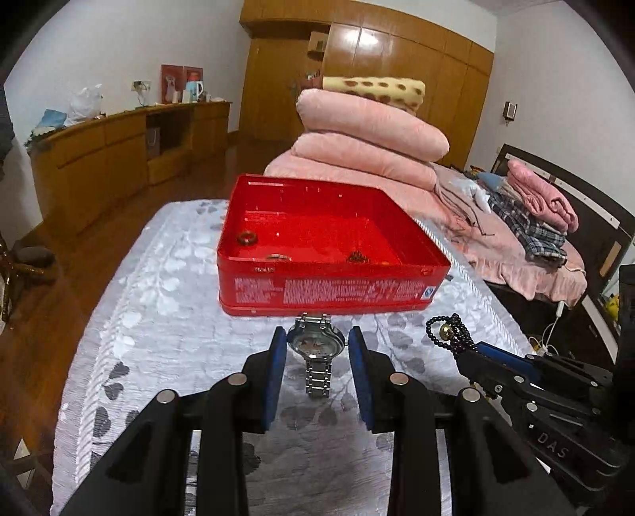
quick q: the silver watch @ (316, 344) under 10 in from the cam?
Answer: yep
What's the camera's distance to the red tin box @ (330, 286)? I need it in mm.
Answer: 223 mm
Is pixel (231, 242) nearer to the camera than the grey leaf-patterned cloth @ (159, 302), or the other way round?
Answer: the grey leaf-patterned cloth @ (159, 302)
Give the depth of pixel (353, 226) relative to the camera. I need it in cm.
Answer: 42.0 cm
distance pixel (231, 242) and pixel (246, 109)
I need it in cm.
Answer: 405.0 cm
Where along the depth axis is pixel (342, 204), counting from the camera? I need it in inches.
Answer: 16.5 in
